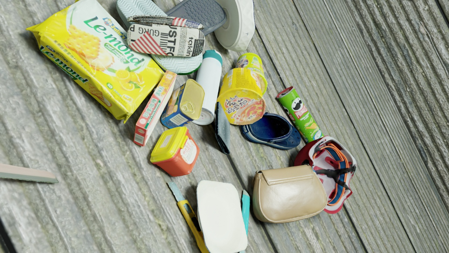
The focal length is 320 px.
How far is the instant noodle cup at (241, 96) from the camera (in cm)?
90.3
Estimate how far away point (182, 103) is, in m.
0.725
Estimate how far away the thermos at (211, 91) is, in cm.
86.1
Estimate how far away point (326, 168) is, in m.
0.975
